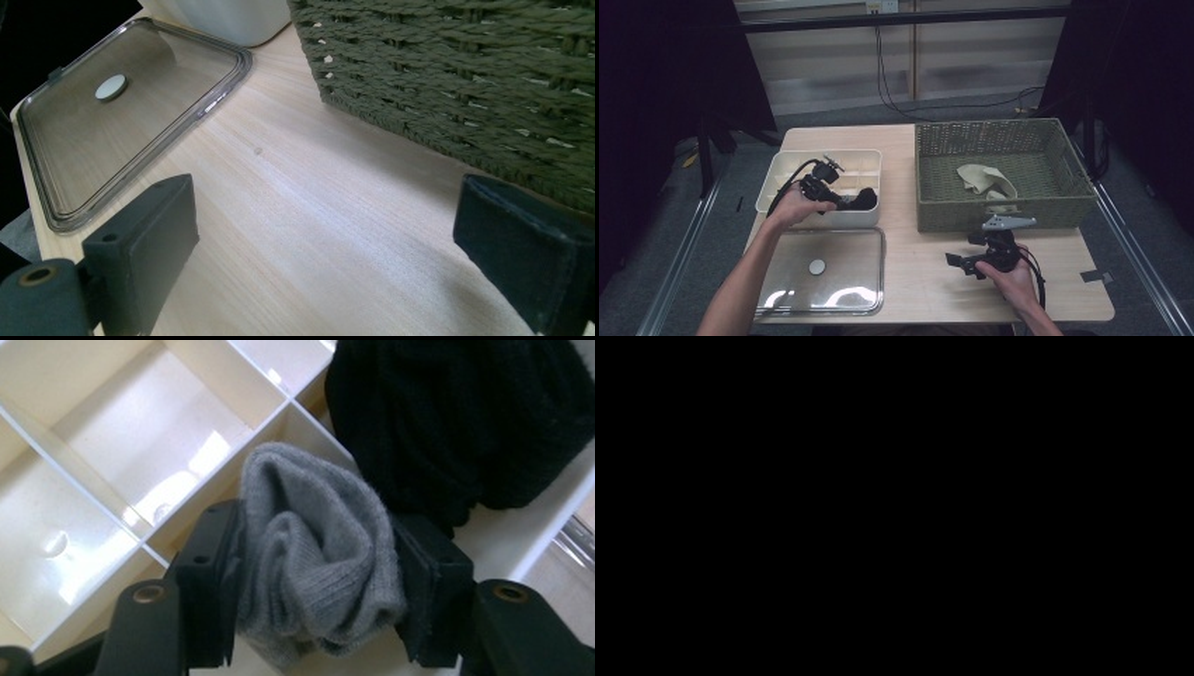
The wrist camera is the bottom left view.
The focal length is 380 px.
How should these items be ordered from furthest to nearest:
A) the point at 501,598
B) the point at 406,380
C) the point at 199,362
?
the point at 199,362, the point at 406,380, the point at 501,598

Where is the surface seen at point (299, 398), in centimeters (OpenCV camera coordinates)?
(0.0, -3.3, 11.1)

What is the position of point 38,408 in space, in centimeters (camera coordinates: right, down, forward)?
(-8.8, -3.4, 12.2)

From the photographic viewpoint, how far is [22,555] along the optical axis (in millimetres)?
130

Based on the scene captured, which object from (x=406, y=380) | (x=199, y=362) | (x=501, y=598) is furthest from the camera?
(x=199, y=362)

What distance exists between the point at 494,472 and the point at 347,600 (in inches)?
1.76

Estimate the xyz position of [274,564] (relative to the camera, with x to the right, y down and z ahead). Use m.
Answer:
(-0.005, 0.012, 0.081)

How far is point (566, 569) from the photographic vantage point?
0.177 meters

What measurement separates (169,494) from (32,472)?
1.98 inches

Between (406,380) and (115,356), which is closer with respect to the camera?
(406,380)

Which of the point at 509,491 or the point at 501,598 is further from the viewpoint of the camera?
the point at 509,491

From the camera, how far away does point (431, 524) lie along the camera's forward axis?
8.3 cm

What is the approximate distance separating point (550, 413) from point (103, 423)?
0.462ft

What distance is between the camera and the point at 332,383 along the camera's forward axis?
0.365 feet

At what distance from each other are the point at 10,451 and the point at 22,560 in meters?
0.039

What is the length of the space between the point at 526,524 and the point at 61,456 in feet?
0.455

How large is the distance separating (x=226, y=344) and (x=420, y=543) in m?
0.078

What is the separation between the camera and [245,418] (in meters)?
0.148

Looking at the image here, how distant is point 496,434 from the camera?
0.080 metres

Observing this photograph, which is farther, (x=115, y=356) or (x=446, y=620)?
(x=115, y=356)

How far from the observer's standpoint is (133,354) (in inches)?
5.61

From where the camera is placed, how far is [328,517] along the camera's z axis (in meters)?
0.080

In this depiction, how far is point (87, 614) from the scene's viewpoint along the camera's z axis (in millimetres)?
98
